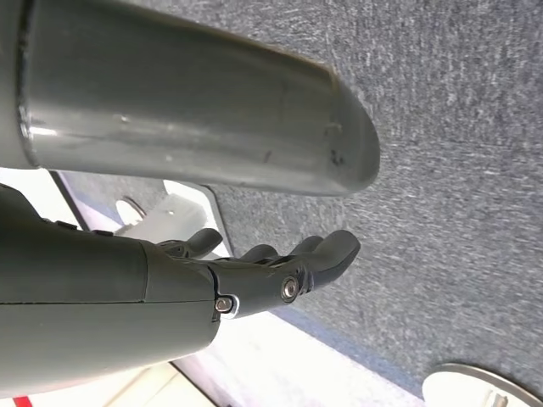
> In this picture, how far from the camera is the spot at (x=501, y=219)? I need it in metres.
0.684
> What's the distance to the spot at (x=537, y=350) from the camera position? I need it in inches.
31.1
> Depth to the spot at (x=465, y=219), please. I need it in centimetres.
73.4
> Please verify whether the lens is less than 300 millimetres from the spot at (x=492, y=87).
no
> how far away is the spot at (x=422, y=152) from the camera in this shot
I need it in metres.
0.716
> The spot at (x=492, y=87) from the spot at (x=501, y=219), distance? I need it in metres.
0.246
